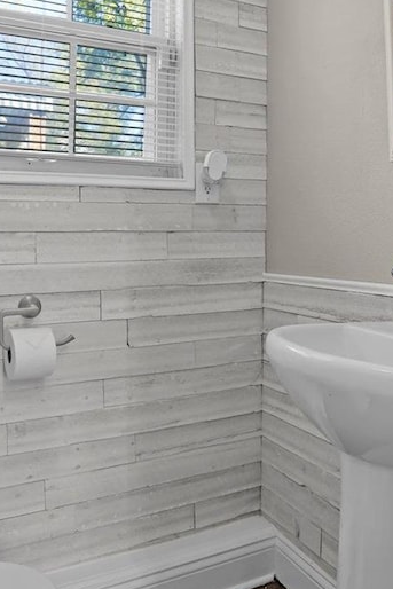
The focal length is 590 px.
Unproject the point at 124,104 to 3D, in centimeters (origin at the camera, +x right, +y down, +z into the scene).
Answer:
(-23, -60, 181)

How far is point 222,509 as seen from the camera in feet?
6.65

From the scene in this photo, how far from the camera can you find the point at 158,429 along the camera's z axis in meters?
1.89

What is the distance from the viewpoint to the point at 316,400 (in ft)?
3.39

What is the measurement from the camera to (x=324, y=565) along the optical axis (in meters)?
1.80

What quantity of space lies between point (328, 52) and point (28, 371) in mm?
1242

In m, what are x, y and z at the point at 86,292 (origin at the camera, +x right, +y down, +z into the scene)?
(-0.32, -0.01, 1.75)

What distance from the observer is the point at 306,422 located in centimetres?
183

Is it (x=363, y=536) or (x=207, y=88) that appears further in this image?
(x=207, y=88)

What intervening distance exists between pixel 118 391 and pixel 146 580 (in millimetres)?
544

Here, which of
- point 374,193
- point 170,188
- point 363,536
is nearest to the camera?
point 363,536

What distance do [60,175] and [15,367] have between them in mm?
542

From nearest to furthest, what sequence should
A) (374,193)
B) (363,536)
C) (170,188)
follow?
1. (363,536)
2. (374,193)
3. (170,188)

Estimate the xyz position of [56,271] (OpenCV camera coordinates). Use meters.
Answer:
(-0.40, -0.07, 1.71)

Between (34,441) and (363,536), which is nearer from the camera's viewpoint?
(363,536)

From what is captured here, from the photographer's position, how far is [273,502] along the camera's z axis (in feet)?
6.68

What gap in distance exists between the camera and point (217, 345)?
1967 millimetres

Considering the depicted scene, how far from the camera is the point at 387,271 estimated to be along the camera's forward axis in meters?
1.50

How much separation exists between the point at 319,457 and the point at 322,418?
0.80 m

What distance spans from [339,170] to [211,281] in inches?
21.9

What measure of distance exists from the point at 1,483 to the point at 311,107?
1409mm

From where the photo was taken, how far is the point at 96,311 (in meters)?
1.78

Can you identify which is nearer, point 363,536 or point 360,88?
point 363,536
